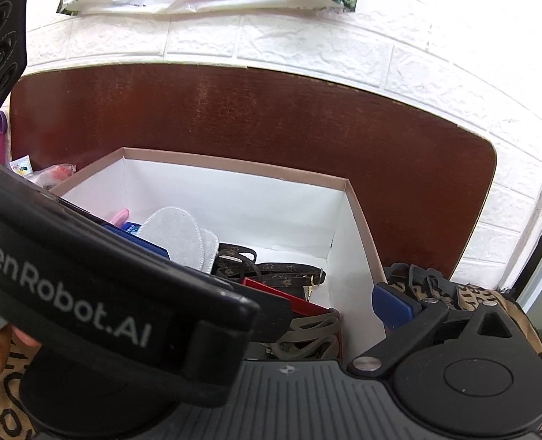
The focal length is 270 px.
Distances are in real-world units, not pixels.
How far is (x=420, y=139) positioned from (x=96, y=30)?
1.667 ft

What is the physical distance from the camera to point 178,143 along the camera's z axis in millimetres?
332

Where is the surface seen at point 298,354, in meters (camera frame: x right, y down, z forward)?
(0.018, 0.094, 0.173)

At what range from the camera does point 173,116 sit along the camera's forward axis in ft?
1.043

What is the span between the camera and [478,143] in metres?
0.285

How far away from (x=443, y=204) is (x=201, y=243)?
12.74 inches

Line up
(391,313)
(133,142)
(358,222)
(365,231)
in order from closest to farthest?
(391,313)
(365,231)
(358,222)
(133,142)

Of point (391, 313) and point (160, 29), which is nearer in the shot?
point (391, 313)

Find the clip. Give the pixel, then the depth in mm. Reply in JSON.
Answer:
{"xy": [309, 333], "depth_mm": 196}

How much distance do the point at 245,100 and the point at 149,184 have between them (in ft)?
0.555

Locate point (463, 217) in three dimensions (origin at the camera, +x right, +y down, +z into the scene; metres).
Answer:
(0.281, -0.004, 0.329)

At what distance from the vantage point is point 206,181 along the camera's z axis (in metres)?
0.338

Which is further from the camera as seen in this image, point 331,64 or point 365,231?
point 331,64

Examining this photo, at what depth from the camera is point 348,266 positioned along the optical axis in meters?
0.248

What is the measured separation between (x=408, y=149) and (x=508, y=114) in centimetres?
23.1

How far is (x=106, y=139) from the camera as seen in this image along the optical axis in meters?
0.337

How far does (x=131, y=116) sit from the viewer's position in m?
0.321

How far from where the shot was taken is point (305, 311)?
0.825ft
